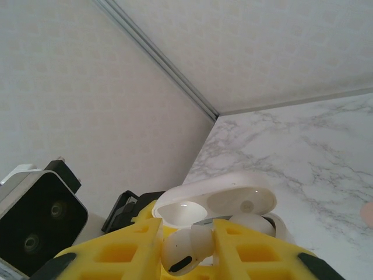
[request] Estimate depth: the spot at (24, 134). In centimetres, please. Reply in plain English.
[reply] Its depth is about 56.3 cm.
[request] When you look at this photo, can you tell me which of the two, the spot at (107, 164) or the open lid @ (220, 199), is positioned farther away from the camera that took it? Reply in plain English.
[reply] the spot at (107, 164)
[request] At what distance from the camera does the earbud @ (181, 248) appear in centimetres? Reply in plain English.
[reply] Around 8.5 cm.
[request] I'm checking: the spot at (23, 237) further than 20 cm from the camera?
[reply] no
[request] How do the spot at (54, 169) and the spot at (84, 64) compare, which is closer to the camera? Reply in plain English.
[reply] The spot at (54, 169) is in front.
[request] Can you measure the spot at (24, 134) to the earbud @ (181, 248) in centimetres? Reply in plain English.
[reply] 62.6 cm or so.
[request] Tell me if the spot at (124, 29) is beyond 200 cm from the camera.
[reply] no
